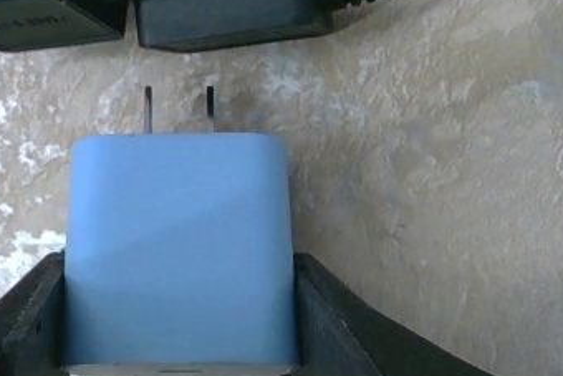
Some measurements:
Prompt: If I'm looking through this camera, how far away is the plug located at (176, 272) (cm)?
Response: about 12 cm

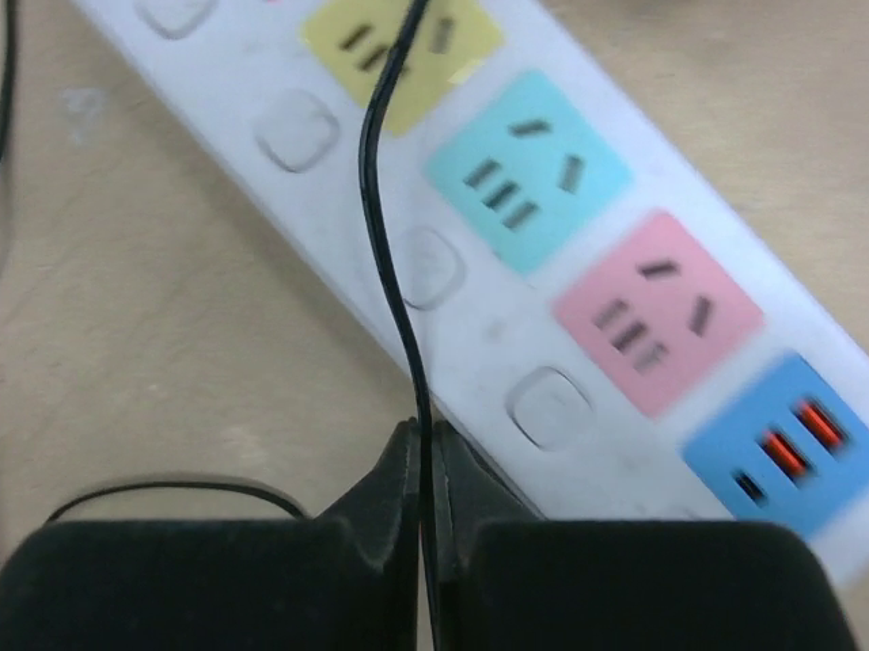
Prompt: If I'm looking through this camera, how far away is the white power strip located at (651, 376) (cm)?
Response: about 13 cm

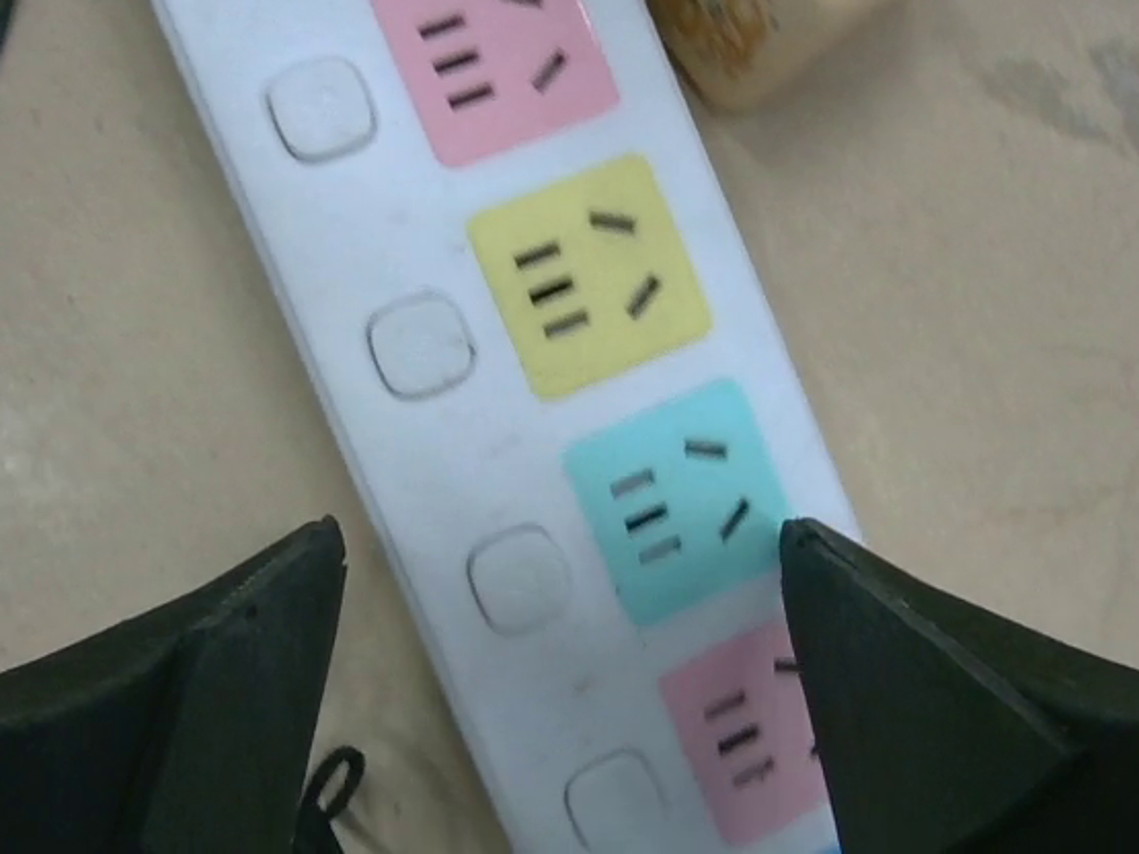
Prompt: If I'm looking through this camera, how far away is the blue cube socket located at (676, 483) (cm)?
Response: about 15 cm

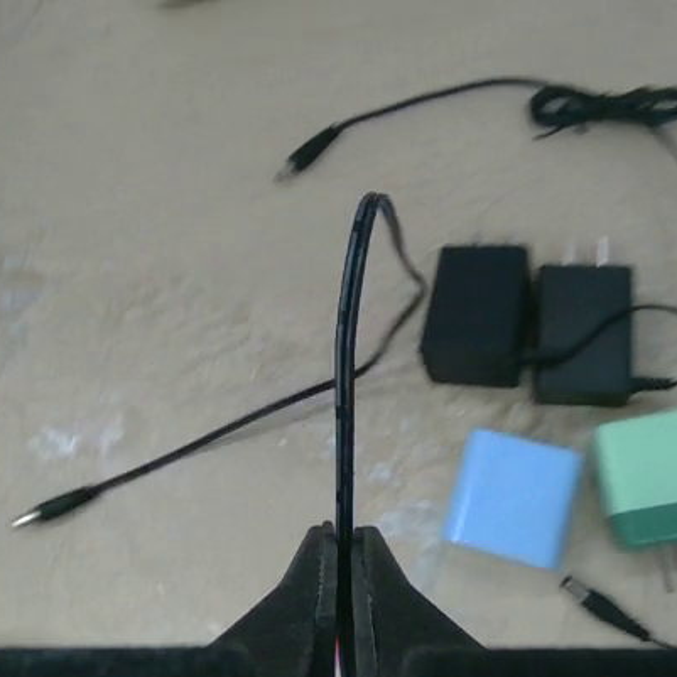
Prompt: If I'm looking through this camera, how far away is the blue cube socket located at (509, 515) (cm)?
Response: about 25 cm

